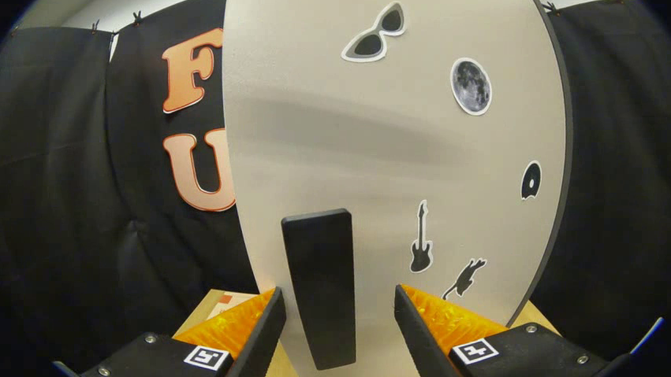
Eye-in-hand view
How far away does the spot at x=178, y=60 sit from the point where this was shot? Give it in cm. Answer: about 62 centimeters
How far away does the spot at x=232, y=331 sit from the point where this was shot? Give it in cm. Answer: about 9 centimeters
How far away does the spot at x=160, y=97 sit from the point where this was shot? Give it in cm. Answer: about 65 centimeters
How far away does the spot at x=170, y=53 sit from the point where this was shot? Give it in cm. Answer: about 62 centimeters
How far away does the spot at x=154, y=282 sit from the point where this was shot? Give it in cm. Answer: about 74 centimeters
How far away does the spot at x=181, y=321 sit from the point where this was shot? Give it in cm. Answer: about 78 centimeters
